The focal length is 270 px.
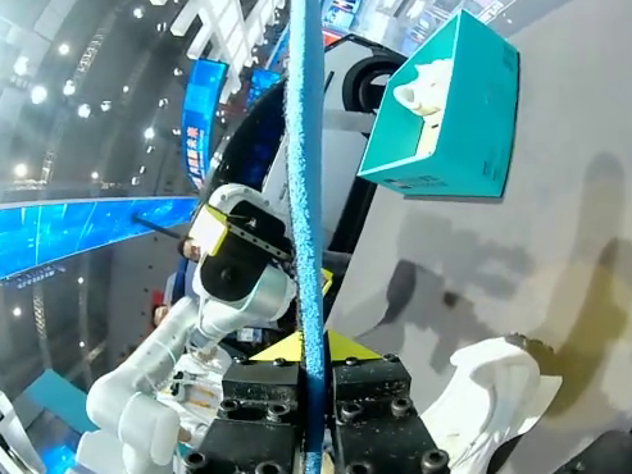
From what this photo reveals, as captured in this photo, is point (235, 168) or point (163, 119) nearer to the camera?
point (235, 168)

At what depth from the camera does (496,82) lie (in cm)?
30.6

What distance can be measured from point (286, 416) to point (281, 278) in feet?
0.81

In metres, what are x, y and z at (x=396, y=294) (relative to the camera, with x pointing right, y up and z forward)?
(0.178, -0.126, 0.574)

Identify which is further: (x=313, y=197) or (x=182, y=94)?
(x=182, y=94)

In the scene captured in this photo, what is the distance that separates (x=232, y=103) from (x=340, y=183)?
4654 mm

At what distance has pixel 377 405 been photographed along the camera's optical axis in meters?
0.07

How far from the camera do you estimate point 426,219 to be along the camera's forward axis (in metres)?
0.55

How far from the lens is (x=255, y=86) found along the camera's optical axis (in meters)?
5.78

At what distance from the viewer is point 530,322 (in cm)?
22.7

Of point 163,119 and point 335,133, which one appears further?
point 163,119

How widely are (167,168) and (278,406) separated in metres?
7.20

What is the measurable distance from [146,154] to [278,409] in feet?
22.82

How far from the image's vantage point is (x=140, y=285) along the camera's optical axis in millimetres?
5652

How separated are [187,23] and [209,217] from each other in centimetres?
701.3

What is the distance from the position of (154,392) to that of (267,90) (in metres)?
2.64

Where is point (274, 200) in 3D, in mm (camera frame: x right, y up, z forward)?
(-394, 352, 2577)

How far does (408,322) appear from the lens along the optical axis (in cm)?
48.6

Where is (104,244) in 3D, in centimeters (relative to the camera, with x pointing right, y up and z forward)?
(-499.9, -18.3, 500.9)

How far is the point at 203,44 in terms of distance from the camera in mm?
5042

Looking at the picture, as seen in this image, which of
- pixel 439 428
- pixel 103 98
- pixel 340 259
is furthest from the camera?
pixel 103 98

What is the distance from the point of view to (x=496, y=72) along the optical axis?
30.4 cm

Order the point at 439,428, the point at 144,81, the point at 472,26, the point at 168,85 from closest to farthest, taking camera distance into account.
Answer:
the point at 439,428 → the point at 472,26 → the point at 144,81 → the point at 168,85
